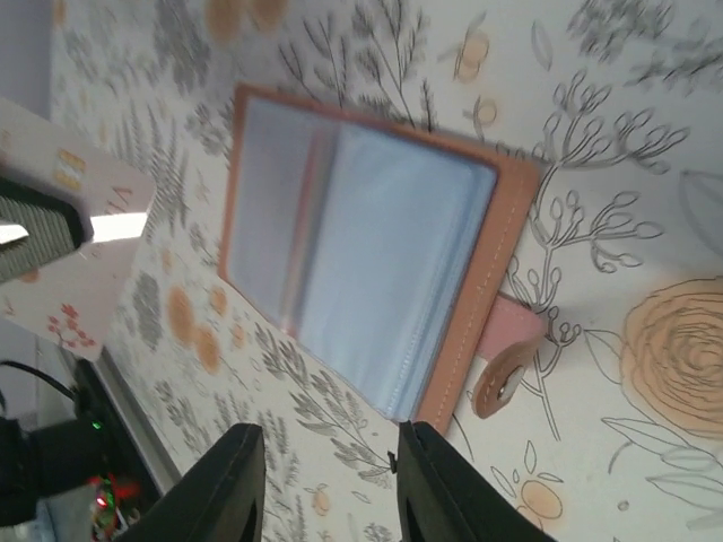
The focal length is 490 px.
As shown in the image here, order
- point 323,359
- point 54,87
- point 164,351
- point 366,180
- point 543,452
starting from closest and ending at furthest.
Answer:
point 543,452, point 366,180, point 323,359, point 164,351, point 54,87

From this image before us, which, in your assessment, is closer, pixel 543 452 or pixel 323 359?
pixel 543 452

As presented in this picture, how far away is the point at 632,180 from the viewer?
0.418 feet

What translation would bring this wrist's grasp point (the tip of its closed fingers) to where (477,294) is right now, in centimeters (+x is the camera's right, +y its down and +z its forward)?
(4.1, -2.7, 6.2)

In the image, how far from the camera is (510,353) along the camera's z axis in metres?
0.142

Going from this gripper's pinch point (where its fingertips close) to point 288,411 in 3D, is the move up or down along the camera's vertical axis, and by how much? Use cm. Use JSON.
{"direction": "down", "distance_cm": 3.7}

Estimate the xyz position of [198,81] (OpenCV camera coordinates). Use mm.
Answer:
(-95, -110, 276)

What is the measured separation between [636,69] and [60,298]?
19.2 centimetres

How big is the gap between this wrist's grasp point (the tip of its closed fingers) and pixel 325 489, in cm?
15.2

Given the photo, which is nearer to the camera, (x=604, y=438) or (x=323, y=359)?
(x=604, y=438)

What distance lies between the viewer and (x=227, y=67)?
0.828 ft

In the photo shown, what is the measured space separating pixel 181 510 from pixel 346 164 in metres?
0.156

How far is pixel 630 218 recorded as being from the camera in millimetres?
128

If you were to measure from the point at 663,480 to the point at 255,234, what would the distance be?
0.623ft

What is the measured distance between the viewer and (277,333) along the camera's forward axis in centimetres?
24.4

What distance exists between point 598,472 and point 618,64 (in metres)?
0.110

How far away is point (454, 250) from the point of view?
0.159 metres

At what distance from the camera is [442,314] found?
163 millimetres

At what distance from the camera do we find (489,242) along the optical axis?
0.499 ft

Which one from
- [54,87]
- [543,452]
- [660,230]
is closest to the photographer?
[660,230]

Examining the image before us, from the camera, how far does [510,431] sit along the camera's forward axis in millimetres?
159

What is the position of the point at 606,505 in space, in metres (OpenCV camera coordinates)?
(0.068, 0.066, 0.139)

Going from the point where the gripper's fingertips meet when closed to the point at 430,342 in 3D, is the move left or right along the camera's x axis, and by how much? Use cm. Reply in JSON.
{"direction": "right", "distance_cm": 2.8}

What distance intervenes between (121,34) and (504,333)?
35.5 cm

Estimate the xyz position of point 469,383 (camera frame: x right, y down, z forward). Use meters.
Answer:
(0.036, 0.038, 0.168)

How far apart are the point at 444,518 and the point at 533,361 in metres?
0.097

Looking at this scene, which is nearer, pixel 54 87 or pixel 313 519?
pixel 313 519
